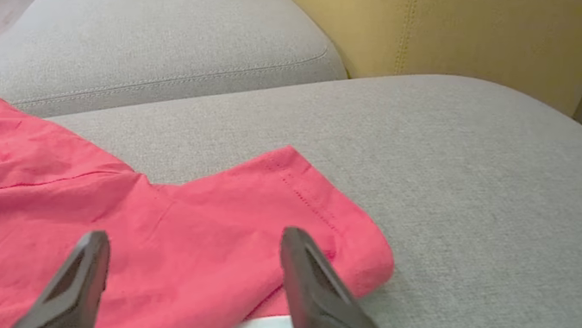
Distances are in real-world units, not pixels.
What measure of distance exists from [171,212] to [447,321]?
0.494ft

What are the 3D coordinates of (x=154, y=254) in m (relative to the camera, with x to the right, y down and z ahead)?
(-0.072, 0.048, 0.217)

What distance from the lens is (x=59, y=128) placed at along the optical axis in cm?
28.2

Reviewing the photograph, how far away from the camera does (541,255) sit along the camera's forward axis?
25.6 centimetres

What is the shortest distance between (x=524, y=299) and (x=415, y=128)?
0.167 meters

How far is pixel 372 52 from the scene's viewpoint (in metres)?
0.634

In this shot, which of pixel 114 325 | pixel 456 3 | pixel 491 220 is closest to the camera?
pixel 114 325

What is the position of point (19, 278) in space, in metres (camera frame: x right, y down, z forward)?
(-0.131, 0.055, 0.180)

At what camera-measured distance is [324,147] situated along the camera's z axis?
13.09 inches

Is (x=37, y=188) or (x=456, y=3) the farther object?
(x=456, y=3)

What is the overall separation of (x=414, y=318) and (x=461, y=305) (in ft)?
0.086

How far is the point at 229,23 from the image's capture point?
649 millimetres

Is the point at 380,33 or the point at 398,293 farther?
the point at 380,33

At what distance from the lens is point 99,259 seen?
89 millimetres

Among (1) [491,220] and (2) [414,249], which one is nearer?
(2) [414,249]

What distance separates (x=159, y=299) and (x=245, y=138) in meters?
0.171

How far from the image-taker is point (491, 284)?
9.21 inches

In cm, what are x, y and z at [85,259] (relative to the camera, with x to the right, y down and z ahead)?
(-4.5, 2.1, 8.5)

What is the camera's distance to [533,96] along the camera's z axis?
0.660 m

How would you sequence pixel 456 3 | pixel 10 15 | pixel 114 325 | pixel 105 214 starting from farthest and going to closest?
pixel 10 15
pixel 456 3
pixel 105 214
pixel 114 325

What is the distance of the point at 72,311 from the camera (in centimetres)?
7.3

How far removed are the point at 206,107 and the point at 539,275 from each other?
0.279 meters

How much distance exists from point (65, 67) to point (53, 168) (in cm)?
37.1
